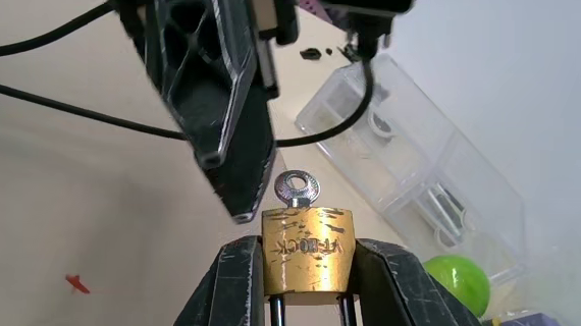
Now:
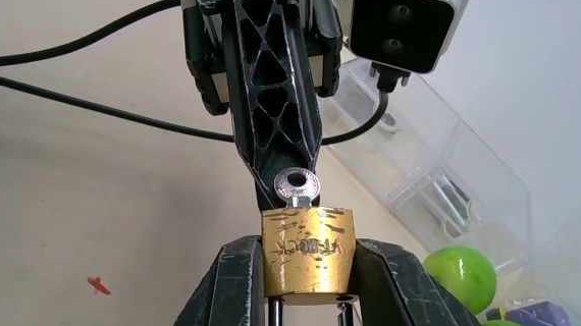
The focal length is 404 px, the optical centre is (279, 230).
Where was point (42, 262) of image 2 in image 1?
[18, 259]
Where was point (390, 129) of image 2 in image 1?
[385, 136]
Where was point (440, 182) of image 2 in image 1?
[435, 191]
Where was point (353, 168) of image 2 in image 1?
[347, 174]
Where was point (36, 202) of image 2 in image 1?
[15, 197]
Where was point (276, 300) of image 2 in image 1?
on the gripper
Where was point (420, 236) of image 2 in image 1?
[413, 245]
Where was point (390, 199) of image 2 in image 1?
[384, 206]
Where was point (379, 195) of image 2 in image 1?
[373, 202]
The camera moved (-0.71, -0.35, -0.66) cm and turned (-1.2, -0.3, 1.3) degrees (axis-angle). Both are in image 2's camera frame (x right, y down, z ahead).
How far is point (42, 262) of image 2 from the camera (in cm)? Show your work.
Same point in image 1: (18, 259)
Lens distortion: small
Without the rotation = (18, 259) rotated by (1.2, 0.3, -1.3) degrees = (22, 256)
Shift in x = 22 − 42 = -20 px
Pixels from centre = 22 − 279 = -257 px
Depth = (focal length × move right − pixels from centre × move ahead) ÷ shift = (404 × (-0.71) − (-257) × (-0.66)) ÷ (-20) = (-286.84 − 169.62) ÷ (-20) = -456.46 ÷ (-20) = 22.8 cm
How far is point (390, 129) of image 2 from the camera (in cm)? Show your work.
Same point in image 1: (385, 136)
Lens distortion: small
Without the rotation = (385, 136) rotated by (1.2, 0.3, -1.3) degrees = (386, 124)
Shift in y = 124 − 129 = -5 px, too small to triangulate
Depth ≈ 45.1 cm
